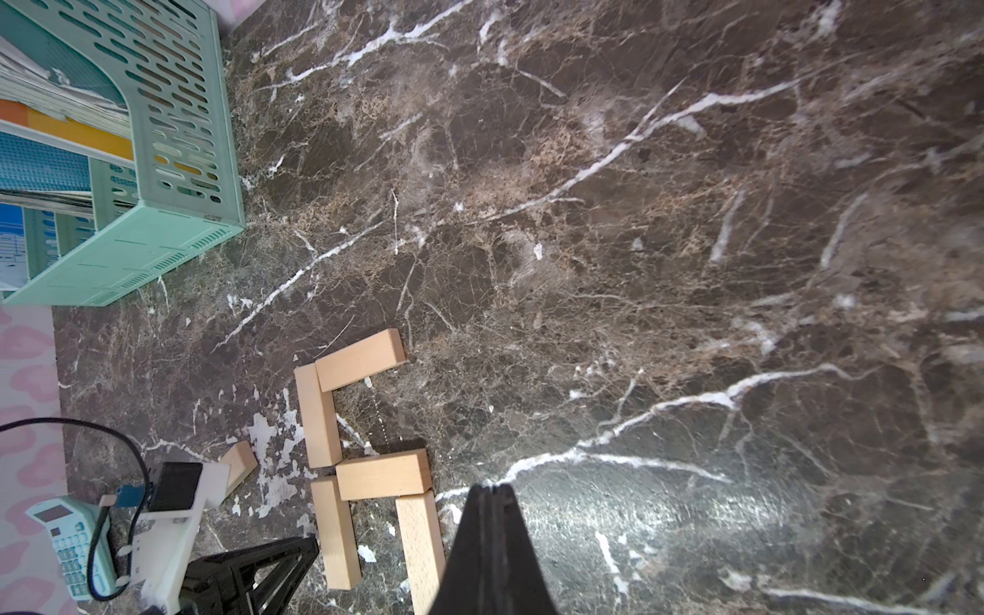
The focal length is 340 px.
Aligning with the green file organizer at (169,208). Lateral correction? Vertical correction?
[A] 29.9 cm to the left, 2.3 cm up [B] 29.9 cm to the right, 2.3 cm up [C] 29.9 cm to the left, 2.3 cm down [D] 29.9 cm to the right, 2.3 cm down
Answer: A
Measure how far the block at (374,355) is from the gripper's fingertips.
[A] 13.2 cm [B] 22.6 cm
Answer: B
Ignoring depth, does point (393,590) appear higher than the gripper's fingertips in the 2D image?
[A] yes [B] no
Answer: B
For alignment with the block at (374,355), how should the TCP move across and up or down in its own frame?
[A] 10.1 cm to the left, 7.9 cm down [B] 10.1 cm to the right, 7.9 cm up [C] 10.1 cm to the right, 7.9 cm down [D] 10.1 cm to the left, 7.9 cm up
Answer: A
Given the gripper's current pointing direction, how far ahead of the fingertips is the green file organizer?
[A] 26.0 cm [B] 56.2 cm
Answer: A
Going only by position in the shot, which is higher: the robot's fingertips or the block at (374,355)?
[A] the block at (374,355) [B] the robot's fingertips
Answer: A
